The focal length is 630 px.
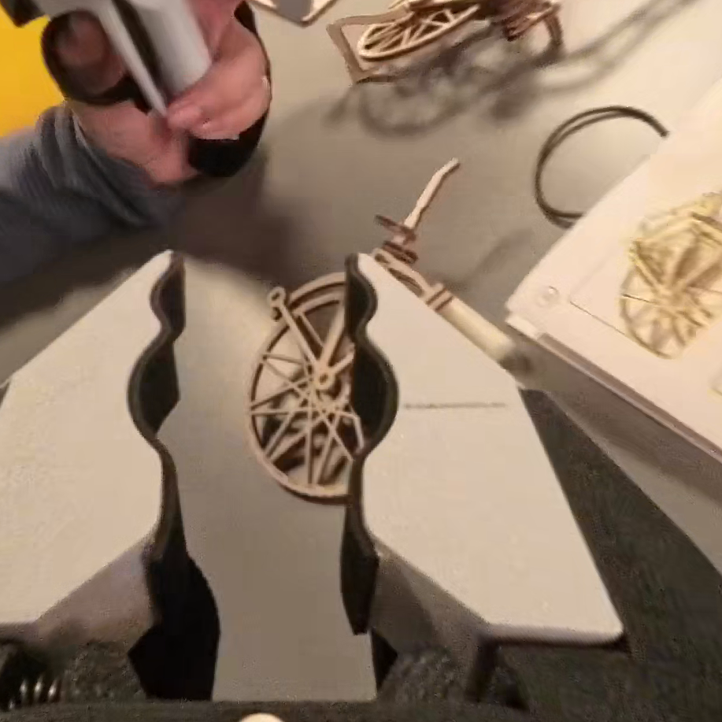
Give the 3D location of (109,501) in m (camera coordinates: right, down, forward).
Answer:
(-0.031, 0.017, 0.074)

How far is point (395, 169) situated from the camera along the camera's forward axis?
10.09 inches

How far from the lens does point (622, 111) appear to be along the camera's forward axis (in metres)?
0.223

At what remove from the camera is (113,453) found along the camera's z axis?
0.263ft

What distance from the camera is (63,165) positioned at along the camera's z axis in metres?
0.296

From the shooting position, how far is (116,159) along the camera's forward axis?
0.924 ft

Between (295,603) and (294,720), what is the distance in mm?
135

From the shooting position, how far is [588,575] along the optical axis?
7.4 cm

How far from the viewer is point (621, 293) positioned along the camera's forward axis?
0.580 feet

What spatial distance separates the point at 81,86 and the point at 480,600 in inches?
8.81

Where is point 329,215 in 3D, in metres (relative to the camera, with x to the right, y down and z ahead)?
(-0.015, -0.061, 0.259)

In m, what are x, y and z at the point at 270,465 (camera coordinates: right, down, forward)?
(-0.031, 0.033, 0.204)

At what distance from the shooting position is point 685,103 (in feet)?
0.700

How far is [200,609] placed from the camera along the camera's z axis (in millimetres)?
194
